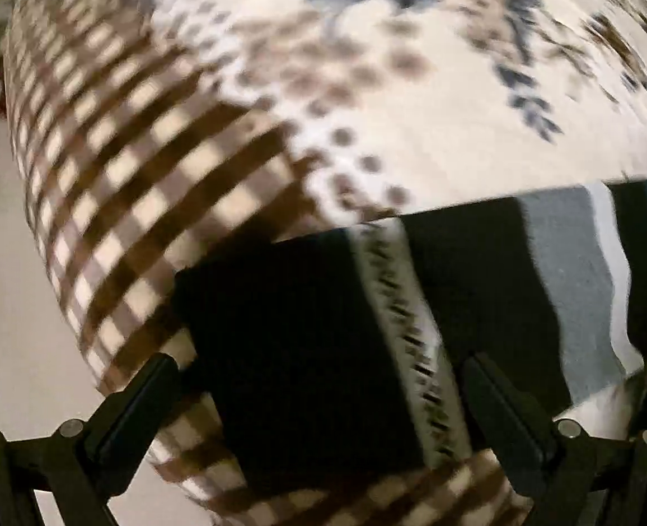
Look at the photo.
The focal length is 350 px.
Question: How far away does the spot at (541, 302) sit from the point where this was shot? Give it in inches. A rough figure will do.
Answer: Somewhere near 5 inches.

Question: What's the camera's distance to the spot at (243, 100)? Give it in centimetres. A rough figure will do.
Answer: Maybe 14 centimetres.

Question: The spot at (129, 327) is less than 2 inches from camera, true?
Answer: No.

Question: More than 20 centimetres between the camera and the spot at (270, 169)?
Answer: No.

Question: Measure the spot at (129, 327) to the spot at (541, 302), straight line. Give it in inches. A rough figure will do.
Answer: About 7 inches apart.

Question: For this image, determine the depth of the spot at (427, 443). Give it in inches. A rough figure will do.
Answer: Its depth is about 5 inches.

